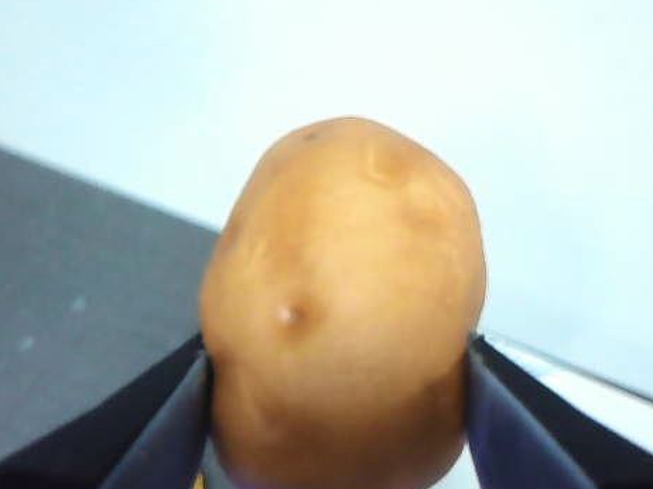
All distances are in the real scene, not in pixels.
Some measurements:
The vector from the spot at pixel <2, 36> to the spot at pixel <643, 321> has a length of 83.5 cm.
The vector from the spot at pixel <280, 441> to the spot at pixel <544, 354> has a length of 69.4 cm.
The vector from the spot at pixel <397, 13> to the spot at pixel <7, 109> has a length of 53.4 cm.
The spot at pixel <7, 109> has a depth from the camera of 84.4 cm.
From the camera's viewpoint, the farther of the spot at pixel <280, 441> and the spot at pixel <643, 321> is the spot at pixel <643, 321>.
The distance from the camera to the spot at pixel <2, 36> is 77.3 cm.
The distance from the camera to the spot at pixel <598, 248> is 74.4 cm.
